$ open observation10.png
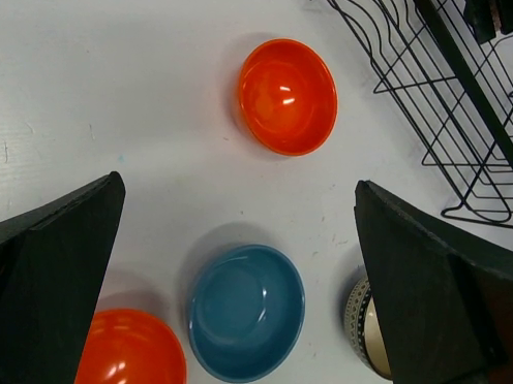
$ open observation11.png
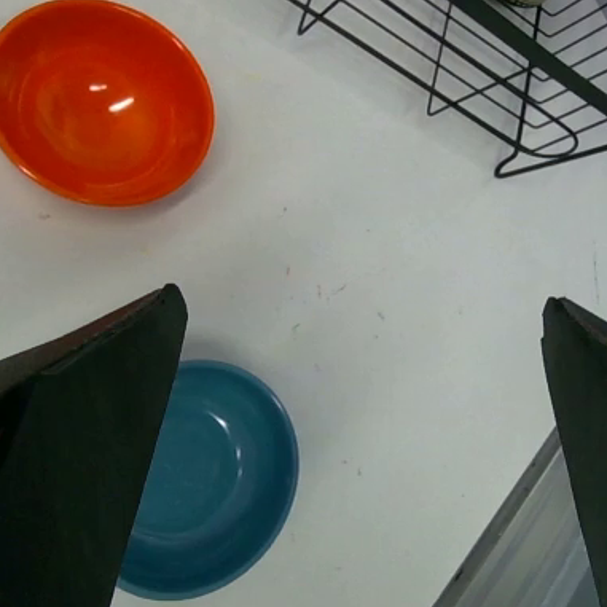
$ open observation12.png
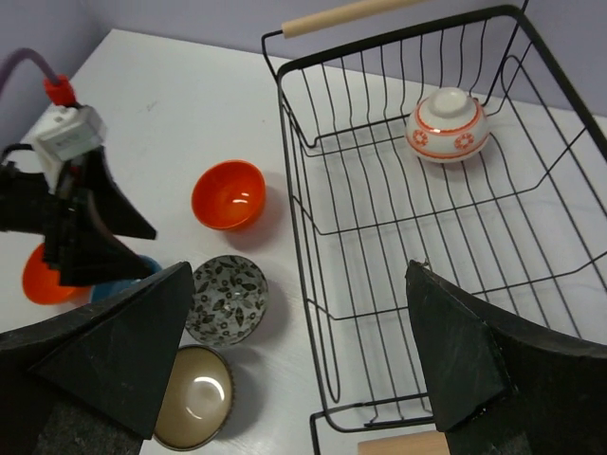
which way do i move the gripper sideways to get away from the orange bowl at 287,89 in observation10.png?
Left
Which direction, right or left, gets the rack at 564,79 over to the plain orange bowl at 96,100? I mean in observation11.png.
Left
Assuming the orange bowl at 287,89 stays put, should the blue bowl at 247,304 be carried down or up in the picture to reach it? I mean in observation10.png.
Up
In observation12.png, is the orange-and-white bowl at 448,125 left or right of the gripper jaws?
Right
